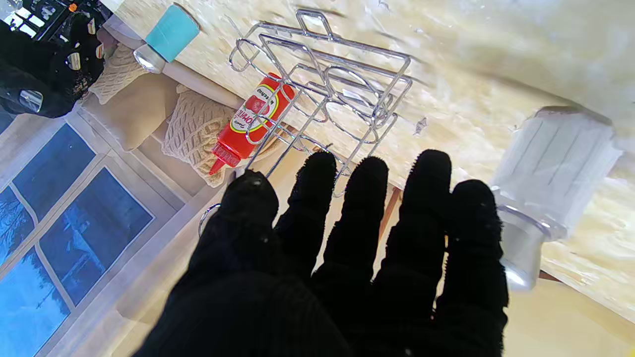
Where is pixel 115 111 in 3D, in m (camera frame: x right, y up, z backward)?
(-0.512, 0.183, -0.689)

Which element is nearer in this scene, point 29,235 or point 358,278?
point 358,278

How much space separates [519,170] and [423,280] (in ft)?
0.256

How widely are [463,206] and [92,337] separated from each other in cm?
61.8

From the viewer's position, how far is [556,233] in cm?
12.3

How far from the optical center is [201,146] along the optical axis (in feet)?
1.910

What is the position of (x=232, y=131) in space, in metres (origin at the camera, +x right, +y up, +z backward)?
(-0.104, 0.065, -0.342)

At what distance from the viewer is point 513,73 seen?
13.7 centimetres

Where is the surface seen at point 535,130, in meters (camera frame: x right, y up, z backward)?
(0.111, 0.026, -0.135)

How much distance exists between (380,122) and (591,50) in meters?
0.169

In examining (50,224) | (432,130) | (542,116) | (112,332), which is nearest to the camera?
(542,116)

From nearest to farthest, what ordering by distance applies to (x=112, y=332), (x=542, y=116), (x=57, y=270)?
(x=542, y=116) < (x=112, y=332) < (x=57, y=270)

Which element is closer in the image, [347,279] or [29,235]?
[347,279]

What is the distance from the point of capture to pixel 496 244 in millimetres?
107

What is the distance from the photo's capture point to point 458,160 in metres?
0.246

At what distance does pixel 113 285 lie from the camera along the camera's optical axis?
48.8 centimetres

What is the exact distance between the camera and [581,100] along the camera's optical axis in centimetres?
12.7

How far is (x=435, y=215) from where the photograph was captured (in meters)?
0.113

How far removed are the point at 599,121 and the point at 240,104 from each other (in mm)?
602

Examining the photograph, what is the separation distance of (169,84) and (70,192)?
339mm

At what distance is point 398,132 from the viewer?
0.271m

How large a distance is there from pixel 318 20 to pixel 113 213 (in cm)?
57.7

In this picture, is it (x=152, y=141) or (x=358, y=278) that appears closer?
(x=358, y=278)
